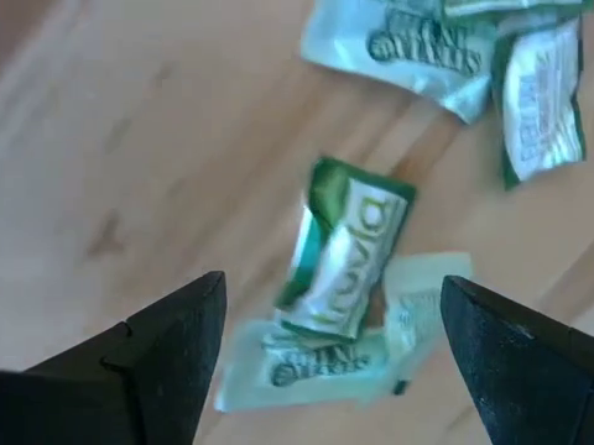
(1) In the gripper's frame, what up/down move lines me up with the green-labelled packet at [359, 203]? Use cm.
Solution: up 2.2
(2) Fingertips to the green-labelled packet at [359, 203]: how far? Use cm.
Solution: 2.7
